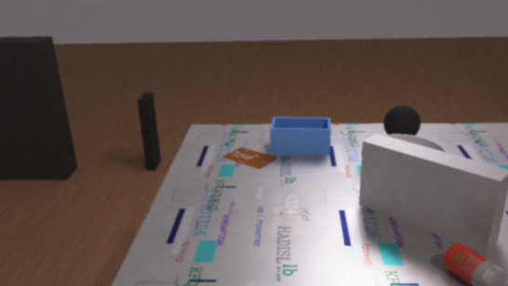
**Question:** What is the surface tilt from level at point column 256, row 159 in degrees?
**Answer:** 0

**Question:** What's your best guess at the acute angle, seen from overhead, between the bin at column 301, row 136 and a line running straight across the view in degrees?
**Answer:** 7

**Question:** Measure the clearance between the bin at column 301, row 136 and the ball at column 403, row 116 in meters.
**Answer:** 0.10

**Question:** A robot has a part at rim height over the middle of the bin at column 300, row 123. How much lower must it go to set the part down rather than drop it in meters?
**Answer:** 0.04

